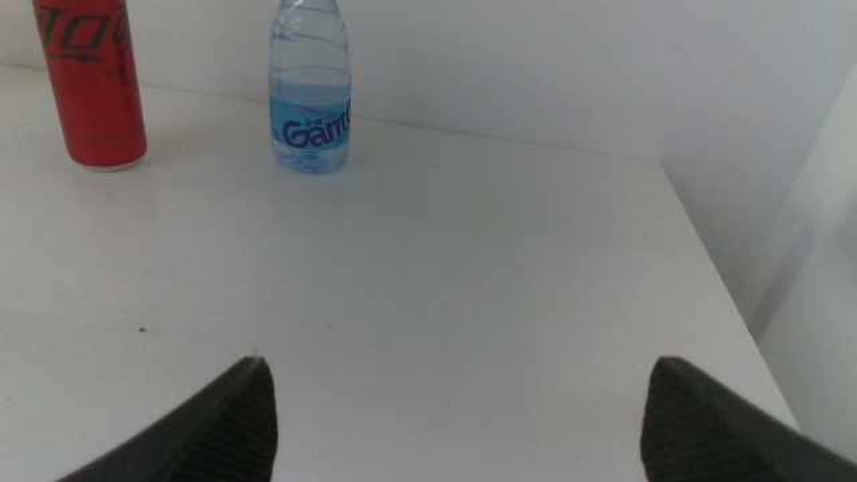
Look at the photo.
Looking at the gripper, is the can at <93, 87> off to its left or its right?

left

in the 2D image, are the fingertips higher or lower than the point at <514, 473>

higher

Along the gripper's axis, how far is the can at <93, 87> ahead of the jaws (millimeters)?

341

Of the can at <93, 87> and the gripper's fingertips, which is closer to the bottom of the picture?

the gripper's fingertips

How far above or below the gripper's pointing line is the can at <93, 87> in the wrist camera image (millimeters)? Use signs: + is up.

+23

